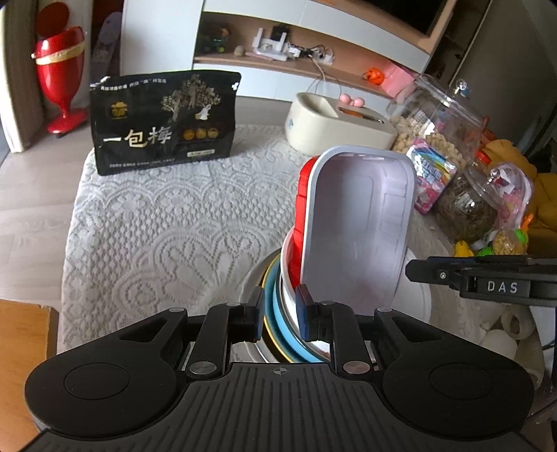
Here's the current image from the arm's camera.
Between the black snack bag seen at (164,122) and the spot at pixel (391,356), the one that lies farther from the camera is the black snack bag seen at (164,122).
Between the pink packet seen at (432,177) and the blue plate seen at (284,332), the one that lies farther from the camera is the pink packet.
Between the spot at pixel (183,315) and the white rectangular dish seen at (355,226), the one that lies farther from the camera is the white rectangular dish seen at (355,226).
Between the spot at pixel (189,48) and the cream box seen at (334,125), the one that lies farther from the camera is the spot at pixel (189,48).
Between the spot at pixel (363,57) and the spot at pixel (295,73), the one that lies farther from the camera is the spot at pixel (363,57).
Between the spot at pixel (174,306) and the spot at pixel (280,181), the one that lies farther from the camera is the spot at pixel (280,181).
